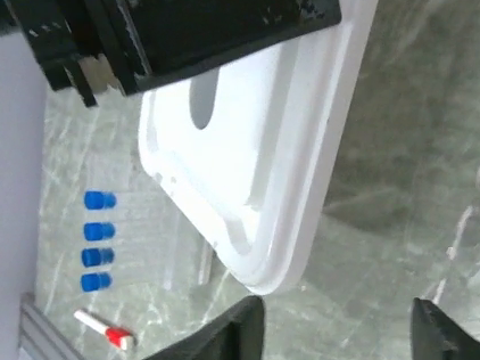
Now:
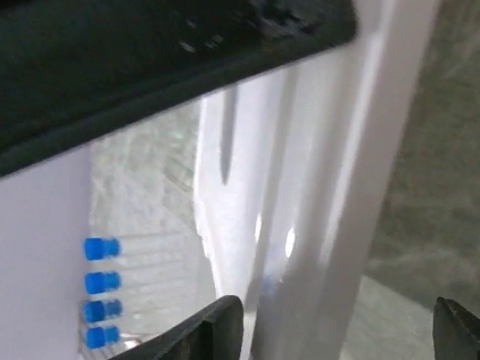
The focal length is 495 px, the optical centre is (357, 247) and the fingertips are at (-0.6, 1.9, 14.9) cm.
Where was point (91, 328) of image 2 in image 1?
[86, 274]
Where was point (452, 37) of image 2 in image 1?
[391, 36]
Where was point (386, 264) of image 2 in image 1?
[344, 204]
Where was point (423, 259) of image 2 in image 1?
[372, 196]
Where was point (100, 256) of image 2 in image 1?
[99, 207]
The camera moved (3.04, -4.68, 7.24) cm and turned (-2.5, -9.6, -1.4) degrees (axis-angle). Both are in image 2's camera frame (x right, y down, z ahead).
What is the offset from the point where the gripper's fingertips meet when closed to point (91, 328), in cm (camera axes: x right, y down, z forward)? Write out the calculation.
Same point in image 1: (86, 274)
Lens distortion: small
Without the rotation = (86, 274) rotated by (2.5, 9.6, 1.4) degrees = (186, 246)
Shift in x = 186 − 91 = 95 px
Pixels from centre = 186 − 357 = -171 px
Depth = (focal length × move right − pixels from centre × move ahead) / shift = (495 × 3.04 − (-171) × 7.24) / 95 = (1504.8 − (-1238.04)) / 95 = 2742.84 / 95 = 28.9 cm
Right of the camera ≈ -15.7 cm
Down from the camera ≈ 4.8 cm
From the fingertips = (right, down, depth) − fingertips = (-15.7, 4.8, 28.9) − (-0.6, 1.9, 14.9) = (-15.1, 2.9, 14.0) cm
Between the fingers? no
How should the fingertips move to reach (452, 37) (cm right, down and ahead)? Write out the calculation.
Same point in image 1: (391, 36)
Lens distortion: small
Without the rotation = (391, 36) rotated by (2.5, 9.6, 1.4) degrees = (483, 6)
Shift in x = 483 − 452 = 31 px
Pixels from centre = 483 − 357 = 126 px
Depth = (focal length × move right − pixels from centre × move ahead) / shift = (495 × 3.04 − 126 × 7.24) / 31 = (1504.8 − 912.24) / 31 = 592.56 / 31 = 19.1 cm
Right of the camera = (x − centre x) × depth / focal length = (452 − 357) × 19.1 / 495 = 3.7 cm
Down from the camera = (y − centre y) × depth / focal length = (37 − 247) × 19.1 / 495 = -8.1 cm
From the fingertips = (right, down, depth) − fingertips = (3.7, -8.1, 19.1) − (-0.6, 1.9, 14.9) = (4.3, -10.0, 4.2) cm
Between the fingers? no
